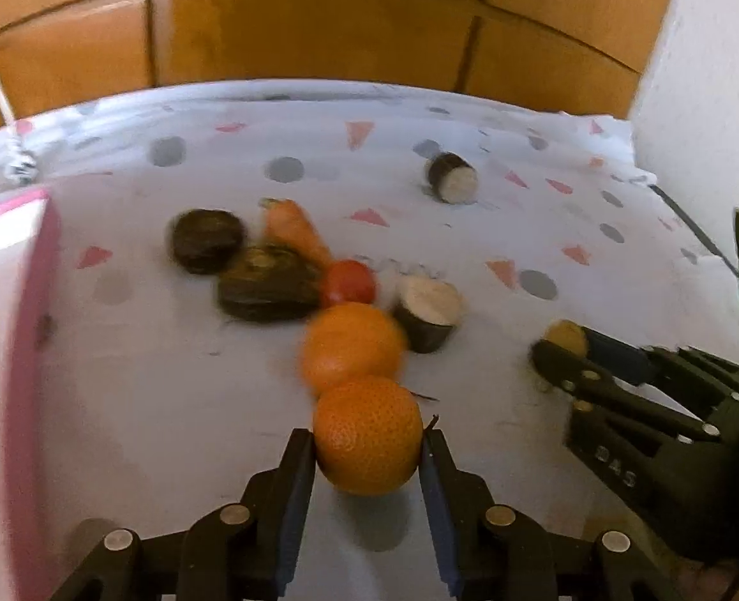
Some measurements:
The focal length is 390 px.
<question>So which is further, the spot at pixel 182,155 or the spot at pixel 411,26?</question>
<answer>spot at pixel 411,26</answer>
<question>How much more depth does the spot at pixel 316,41 have than the spot at pixel 276,160? (Unit: inches) Leave out the unit.</question>
<answer>3</answer>
<question>How much distance separates the camera from the spot at pixel 600,359? (Unit: inches) Leave out the unit.</question>
<answer>7</answer>
<question>How far into the scene is the spot at pixel 251,179, counting from the camera? (Unit: inches) Leave out the unit.</question>
<answer>11</answer>
<question>quick q: the spot at pixel 143,259 under 10 inches from the cam? Return a boolean.</question>
<answer>True</answer>
<question>What's the distance between the spot at pixel 276,160 and the spot at pixel 143,259? (Unit: inches) Leave out the unit.</question>
<answer>6</answer>
<question>how far away is the spot at pixel 600,359 from the spot at pixel 182,155
(Unit: inches) Leave out the unit.</question>
<answer>13</answer>
<question>Please compute the straight-line distance between the spot at pixel 411,26 and the spot at pixel 251,179. (Unit: inches) Leave out the unit.</question>
<answer>12</answer>
